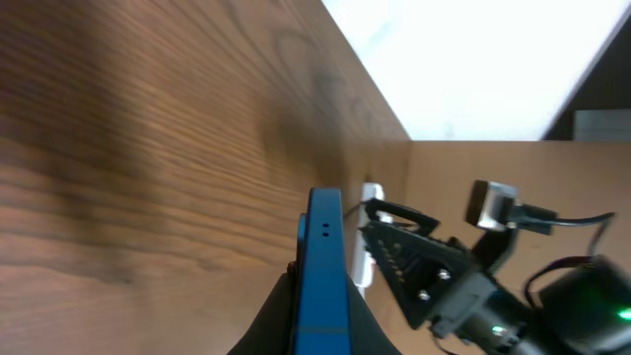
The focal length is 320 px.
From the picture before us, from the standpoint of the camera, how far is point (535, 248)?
0.833 meters

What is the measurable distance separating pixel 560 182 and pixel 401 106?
471 millimetres

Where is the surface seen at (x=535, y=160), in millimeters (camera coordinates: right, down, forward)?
(601, -48, 875)

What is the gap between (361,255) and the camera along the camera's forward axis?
0.633 meters

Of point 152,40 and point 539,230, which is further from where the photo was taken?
point 539,230

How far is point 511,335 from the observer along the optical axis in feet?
0.843

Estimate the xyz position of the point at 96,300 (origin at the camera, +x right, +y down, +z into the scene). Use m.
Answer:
(-0.141, 0.078, 0.201)

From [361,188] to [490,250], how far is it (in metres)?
0.382

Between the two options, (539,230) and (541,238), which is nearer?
(539,230)

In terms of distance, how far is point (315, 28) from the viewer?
1.431ft

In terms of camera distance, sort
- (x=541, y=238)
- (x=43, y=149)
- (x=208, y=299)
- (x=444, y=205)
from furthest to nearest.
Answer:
1. (x=444, y=205)
2. (x=541, y=238)
3. (x=208, y=299)
4. (x=43, y=149)

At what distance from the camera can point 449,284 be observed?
223 mm

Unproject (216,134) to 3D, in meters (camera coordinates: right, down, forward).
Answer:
(-0.091, -0.038, 0.286)

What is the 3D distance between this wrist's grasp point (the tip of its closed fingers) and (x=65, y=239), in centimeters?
17.0

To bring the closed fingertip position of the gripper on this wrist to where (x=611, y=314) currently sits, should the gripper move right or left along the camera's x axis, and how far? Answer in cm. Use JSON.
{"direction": "right", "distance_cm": 20.9}

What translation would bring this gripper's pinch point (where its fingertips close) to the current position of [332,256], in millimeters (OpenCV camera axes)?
(5, -14, -17)

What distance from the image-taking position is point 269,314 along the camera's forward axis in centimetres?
6.8

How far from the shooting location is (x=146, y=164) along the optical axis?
0.227 metres

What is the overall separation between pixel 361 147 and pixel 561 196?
1.950ft

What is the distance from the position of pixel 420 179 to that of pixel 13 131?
99.8cm

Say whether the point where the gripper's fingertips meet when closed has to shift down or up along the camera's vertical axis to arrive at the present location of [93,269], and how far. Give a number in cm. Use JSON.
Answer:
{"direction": "down", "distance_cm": 2.4}

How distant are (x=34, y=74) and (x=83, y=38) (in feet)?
0.116

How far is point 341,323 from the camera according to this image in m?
0.063

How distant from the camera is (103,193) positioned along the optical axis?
20.1 centimetres

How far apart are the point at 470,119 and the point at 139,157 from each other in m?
0.801

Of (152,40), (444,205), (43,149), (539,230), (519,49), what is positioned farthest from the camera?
(444,205)

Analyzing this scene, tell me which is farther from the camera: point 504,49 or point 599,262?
point 504,49
